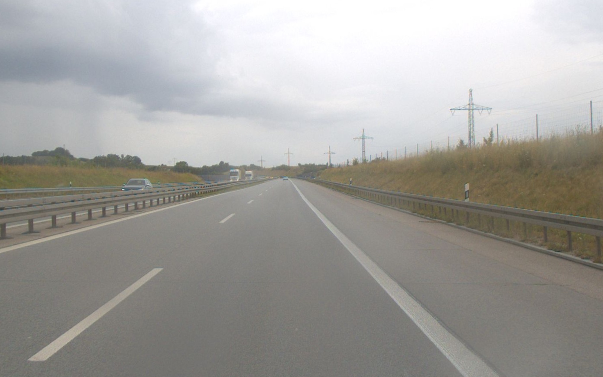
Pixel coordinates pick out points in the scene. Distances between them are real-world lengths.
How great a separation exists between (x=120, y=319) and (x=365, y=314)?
2701 millimetres

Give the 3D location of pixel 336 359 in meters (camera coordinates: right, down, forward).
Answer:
(0.29, 1.38, 5.94)

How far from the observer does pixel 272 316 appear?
25.5ft

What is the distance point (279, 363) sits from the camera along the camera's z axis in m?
5.86

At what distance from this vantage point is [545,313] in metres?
8.06

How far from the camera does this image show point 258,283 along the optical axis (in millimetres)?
10229

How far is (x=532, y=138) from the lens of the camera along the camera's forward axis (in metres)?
25.8

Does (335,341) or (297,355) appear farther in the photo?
(335,341)

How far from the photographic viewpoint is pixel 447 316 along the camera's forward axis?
7819mm

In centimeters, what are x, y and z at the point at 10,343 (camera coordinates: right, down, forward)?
(-267, 135, 642)

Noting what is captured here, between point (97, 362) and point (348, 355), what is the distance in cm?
210

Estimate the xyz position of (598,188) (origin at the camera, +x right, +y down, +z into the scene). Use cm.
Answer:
(781, -1, 1846)

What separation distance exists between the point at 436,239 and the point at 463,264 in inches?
200

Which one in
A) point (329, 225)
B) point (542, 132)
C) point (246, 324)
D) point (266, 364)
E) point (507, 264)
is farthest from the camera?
point (542, 132)

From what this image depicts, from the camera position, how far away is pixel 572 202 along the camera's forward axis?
62.1 feet

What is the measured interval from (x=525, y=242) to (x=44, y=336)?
12.4 metres

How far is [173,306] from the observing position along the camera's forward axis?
8404 mm

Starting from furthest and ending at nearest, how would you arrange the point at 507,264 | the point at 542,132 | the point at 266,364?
the point at 542,132 > the point at 507,264 > the point at 266,364

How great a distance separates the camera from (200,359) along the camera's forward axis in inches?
233

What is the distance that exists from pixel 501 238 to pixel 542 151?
27.7 ft

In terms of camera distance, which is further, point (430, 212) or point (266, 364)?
point (430, 212)

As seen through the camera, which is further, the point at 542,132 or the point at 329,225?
the point at 542,132

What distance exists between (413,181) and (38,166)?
43007mm
